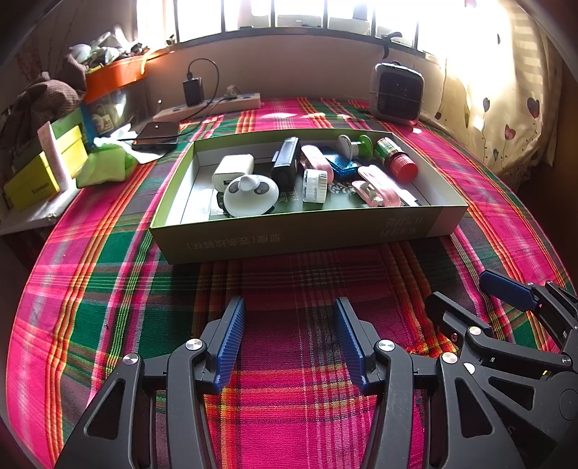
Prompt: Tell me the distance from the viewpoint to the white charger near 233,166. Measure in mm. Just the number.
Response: 192

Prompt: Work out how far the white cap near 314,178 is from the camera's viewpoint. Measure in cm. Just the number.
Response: 16.9

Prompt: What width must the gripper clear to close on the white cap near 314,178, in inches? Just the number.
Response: 0.7

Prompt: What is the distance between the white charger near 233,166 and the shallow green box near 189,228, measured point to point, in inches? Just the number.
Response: 3.7

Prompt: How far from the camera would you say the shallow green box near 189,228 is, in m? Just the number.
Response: 0.121

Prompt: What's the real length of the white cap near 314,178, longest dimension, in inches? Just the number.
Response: 1.1

